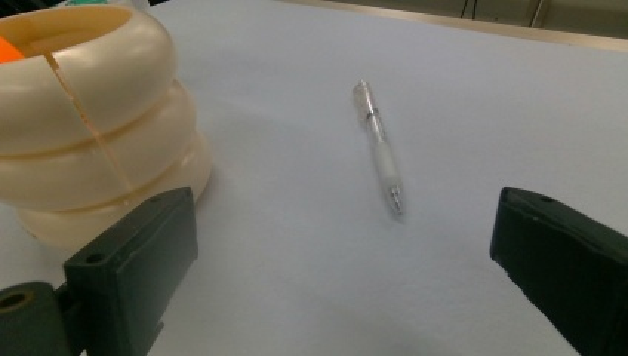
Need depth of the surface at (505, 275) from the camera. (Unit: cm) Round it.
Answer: 15
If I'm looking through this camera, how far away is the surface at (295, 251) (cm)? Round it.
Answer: 16
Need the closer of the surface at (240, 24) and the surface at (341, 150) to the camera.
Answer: surface at (341, 150)
